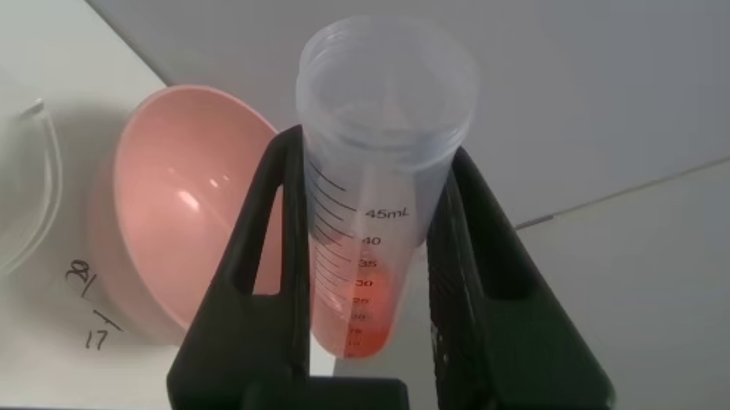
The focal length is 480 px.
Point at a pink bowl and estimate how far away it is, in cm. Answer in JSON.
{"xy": [174, 177], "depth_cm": 29.6}
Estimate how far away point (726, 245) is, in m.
0.374
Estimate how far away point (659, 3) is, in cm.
27.1
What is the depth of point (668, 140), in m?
0.324
